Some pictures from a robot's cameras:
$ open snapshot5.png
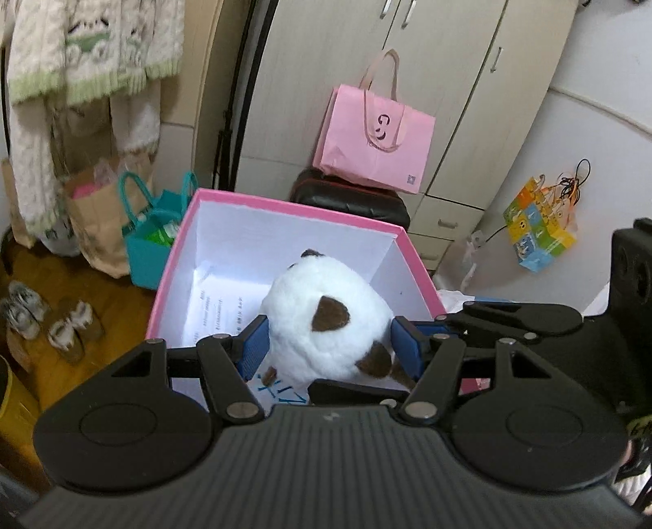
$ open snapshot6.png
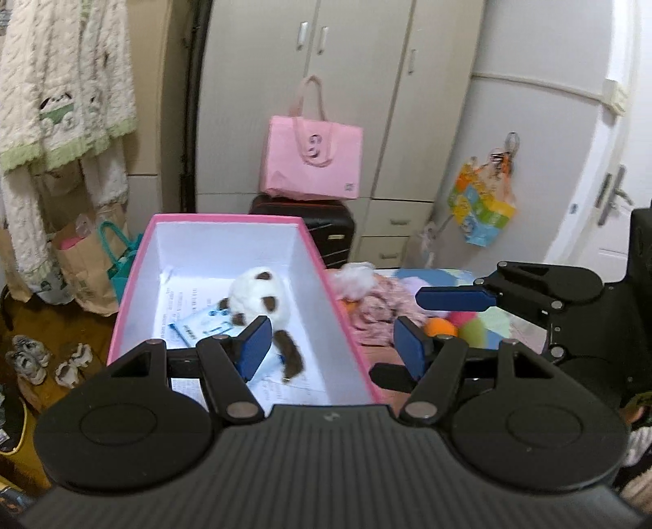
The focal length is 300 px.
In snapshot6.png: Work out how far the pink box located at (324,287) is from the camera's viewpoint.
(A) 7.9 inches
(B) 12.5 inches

B

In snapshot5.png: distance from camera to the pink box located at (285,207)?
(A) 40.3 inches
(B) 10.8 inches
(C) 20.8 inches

B

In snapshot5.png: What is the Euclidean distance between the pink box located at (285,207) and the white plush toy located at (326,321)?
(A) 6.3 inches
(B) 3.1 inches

A

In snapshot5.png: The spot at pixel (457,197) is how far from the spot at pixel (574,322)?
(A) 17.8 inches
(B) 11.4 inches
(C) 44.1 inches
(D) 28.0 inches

C

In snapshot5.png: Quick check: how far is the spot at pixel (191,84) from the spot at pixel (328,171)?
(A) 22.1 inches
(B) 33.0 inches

A

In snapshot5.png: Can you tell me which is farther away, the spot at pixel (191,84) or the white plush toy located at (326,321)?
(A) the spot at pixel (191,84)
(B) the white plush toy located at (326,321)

A

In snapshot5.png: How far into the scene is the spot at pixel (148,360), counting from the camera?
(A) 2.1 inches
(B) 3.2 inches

B

